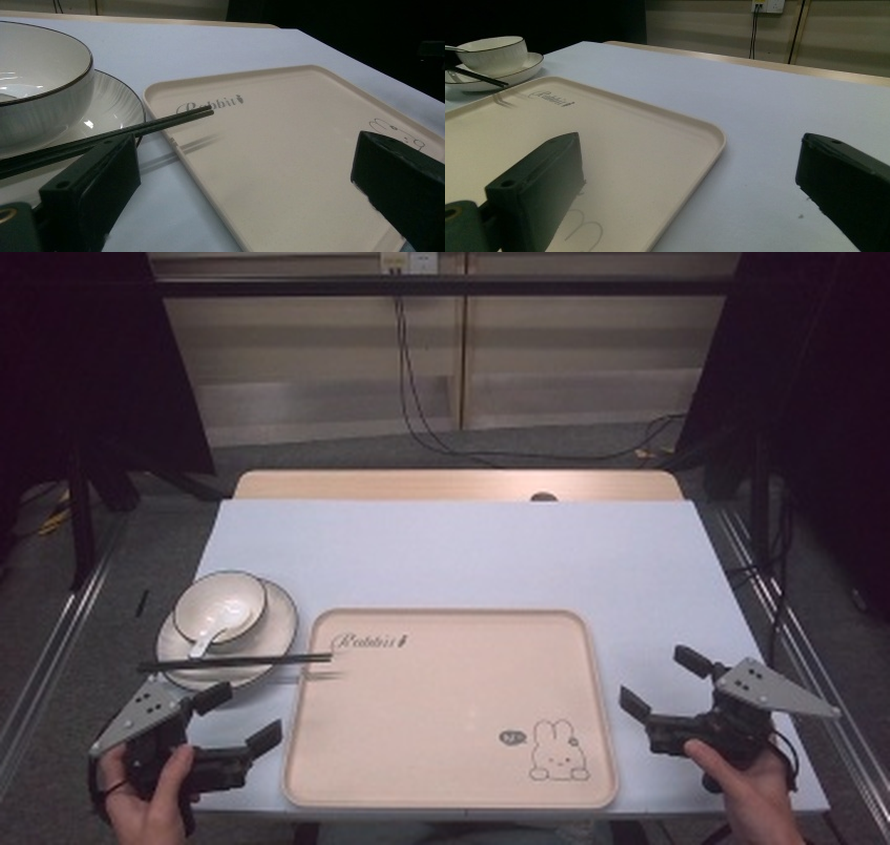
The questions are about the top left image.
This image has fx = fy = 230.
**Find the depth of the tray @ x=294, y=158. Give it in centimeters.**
I'd say 24.3cm.

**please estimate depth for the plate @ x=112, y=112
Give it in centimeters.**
21.1cm or so.

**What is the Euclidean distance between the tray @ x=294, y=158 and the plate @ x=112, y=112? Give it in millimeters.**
I get 187mm.

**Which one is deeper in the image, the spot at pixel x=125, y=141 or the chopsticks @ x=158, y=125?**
It would be the chopsticks @ x=158, y=125.

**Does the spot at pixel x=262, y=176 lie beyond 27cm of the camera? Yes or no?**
no

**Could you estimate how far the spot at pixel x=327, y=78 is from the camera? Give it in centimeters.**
Somewhere near 44.8cm.

